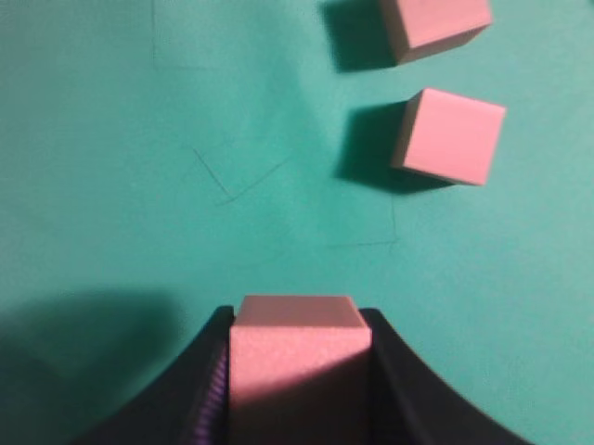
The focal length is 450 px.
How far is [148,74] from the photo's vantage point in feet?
0.66

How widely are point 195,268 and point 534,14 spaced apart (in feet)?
0.61

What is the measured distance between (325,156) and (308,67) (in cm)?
3.9

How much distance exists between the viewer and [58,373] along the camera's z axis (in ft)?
0.70

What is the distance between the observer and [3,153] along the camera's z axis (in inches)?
7.98

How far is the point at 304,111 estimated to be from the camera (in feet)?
0.66

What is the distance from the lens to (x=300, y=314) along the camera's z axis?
0.11 metres

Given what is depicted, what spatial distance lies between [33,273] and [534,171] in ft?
0.75

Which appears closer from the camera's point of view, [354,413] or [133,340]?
[354,413]

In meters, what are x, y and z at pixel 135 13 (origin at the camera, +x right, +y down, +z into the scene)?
(-0.071, -0.083, 0.199)

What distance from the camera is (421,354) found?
20.8 cm

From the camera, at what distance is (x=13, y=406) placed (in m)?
0.21

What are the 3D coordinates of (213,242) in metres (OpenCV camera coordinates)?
(-0.039, 0.017, 0.205)

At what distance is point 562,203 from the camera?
20.3 cm

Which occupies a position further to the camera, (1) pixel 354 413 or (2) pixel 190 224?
(2) pixel 190 224

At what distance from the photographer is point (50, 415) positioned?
0.21 m

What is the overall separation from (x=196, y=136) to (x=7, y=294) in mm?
112

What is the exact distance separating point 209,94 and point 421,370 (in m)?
0.15

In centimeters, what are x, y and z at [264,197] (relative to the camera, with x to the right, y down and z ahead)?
(-1.5, -0.4, 20.4)

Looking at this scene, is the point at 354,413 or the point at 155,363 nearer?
the point at 354,413

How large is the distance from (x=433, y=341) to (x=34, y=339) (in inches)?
7.19
